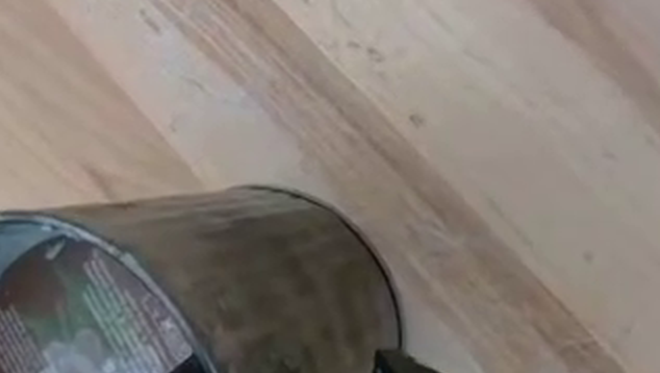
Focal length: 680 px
The camera's distance to the point at [325, 244] comes out to 15.1 cm.
The depth of the point at [334, 236] is 15.9 cm.
From the lens, the point at [342, 244] is about 15.9 cm away.
Out of the point at [648, 132] and the point at [105, 21], the one further from the camera is the point at [105, 21].
Along the camera's viewing axis, the point at [542, 82] is 15.8 cm out.
